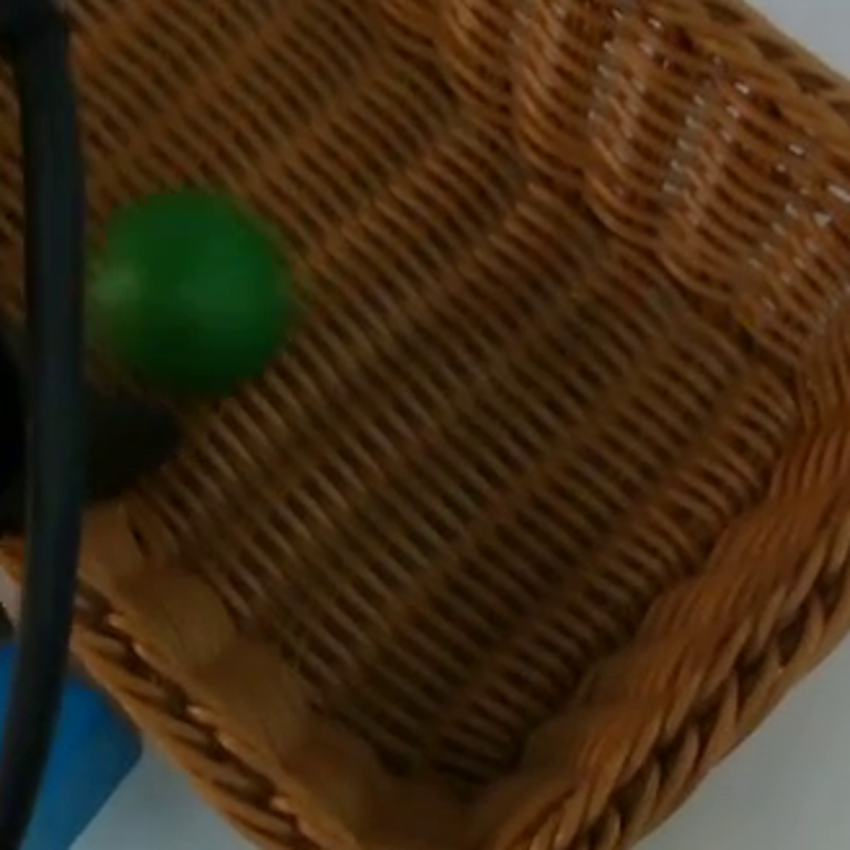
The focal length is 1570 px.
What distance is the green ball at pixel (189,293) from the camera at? 33 centimetres
